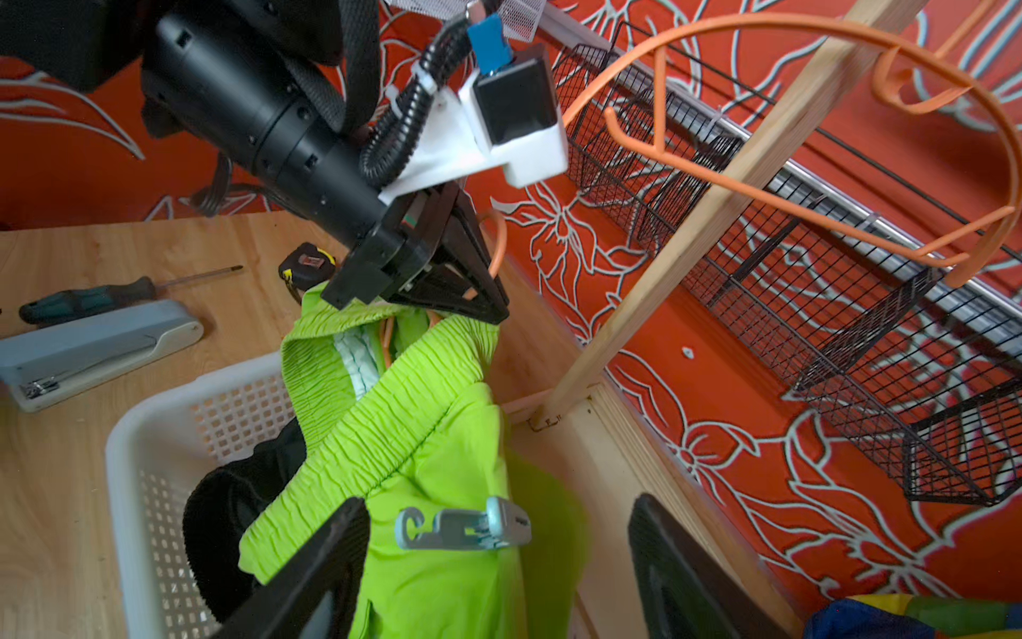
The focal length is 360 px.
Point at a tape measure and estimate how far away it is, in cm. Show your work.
Location: (307, 264)
Edge pixels: (287, 285), (326, 252)
Size in pixels = √((326 - 287)² + (285 - 252)²) = 51 px
Actual size ≈ 7.6 cm
Distance = focal length × actual size / size in pixels = 360 × 7.6 / 51 = 53.6 cm
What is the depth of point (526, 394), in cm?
57.5
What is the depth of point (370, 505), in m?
0.20
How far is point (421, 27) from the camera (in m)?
0.62
